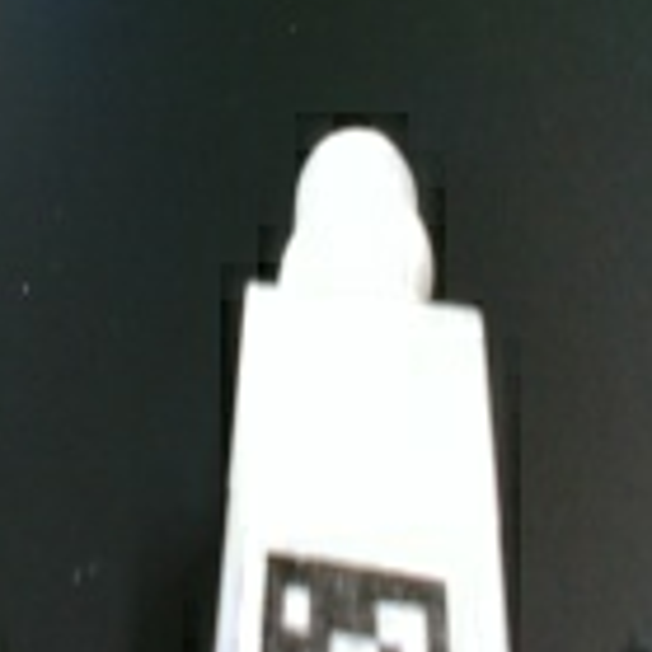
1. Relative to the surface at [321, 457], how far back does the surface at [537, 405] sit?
46 mm.
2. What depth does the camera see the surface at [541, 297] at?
140 mm.
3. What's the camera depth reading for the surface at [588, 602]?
115 mm.
